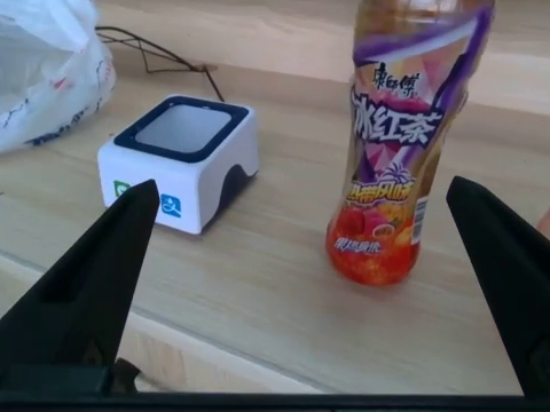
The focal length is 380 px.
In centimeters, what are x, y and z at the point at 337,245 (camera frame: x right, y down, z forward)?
(4.1, 2.7, 24.9)

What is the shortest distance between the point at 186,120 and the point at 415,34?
218mm

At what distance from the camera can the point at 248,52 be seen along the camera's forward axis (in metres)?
0.664

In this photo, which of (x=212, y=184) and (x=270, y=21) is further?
(x=270, y=21)

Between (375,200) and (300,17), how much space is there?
47.4cm

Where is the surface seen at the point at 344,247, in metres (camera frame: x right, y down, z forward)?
(0.045, 0.028, 0.246)

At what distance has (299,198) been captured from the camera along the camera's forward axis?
0.351 meters

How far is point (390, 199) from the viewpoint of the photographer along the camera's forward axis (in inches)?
8.40

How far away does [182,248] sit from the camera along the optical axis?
0.297m

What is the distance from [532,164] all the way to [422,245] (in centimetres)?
20.4

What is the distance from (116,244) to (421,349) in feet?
0.672

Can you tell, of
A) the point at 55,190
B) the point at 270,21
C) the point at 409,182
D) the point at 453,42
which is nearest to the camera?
the point at 453,42

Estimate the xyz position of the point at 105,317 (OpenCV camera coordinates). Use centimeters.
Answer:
(-3.8, 2.5, 8.4)

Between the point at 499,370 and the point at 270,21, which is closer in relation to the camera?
the point at 499,370

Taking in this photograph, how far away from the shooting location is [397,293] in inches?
10.33

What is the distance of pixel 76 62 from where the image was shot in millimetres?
450

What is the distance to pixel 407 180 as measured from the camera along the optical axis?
20.4cm

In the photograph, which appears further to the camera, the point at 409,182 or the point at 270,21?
the point at 270,21

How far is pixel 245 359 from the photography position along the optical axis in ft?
0.735

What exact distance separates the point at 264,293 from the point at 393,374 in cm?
9.7

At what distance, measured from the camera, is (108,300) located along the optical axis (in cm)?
8.5

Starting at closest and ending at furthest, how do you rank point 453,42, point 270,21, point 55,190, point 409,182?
point 453,42 → point 409,182 → point 55,190 → point 270,21

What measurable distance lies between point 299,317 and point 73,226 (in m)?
0.208
